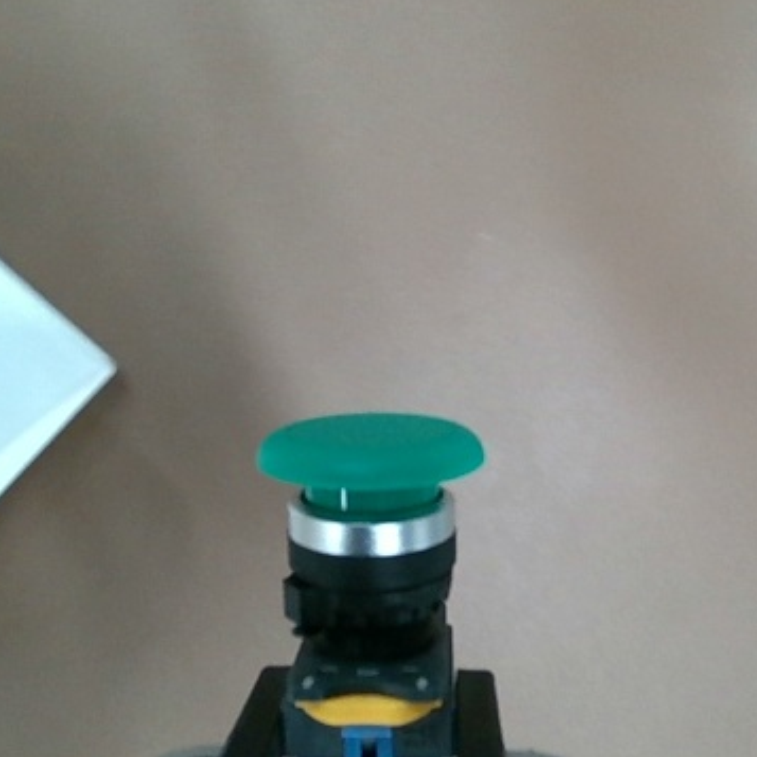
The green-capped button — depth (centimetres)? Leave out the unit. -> 13.9
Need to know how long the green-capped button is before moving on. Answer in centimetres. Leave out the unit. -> 3.9
